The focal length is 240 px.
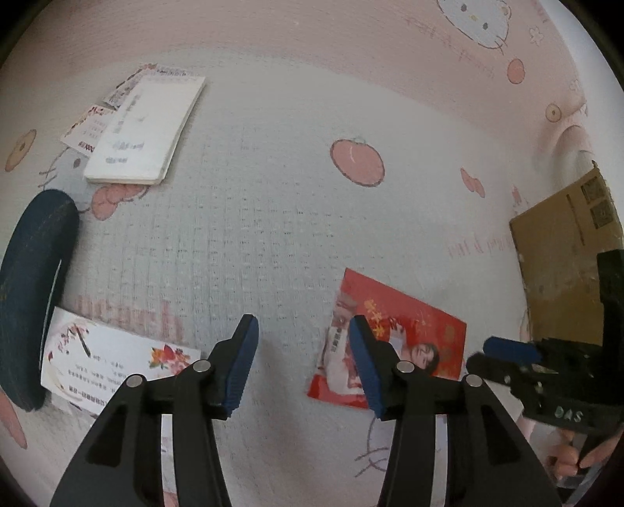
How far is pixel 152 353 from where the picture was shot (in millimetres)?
103

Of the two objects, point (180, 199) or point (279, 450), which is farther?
point (180, 199)

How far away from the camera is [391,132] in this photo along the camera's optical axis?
0.22 metres

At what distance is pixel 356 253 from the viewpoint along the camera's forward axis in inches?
6.31

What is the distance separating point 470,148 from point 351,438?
390 millimetres

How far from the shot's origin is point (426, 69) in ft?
0.75

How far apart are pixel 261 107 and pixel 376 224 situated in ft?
0.45

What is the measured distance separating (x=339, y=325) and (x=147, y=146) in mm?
178

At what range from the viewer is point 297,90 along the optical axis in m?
0.19

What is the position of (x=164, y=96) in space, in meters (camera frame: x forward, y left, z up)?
(0.140, 0.122, 0.139)

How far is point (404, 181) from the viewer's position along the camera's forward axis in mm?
198

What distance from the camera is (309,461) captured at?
0.360ft

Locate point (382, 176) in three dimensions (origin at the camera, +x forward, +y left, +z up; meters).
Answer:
(0.190, -0.063, 0.071)

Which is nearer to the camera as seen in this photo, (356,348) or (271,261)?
(356,348)

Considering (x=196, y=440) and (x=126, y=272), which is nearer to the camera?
(x=196, y=440)

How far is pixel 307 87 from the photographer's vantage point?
0.20m

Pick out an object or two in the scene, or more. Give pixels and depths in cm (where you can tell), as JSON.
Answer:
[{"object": "brown cardboard box", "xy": [565, 265]}, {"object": "portrait", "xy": [410, 335], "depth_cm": 15.5}, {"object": "dark blue oval case", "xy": [31, 288]}, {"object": "floral card", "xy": [113, 367]}]

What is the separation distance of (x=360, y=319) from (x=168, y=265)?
4.28 inches
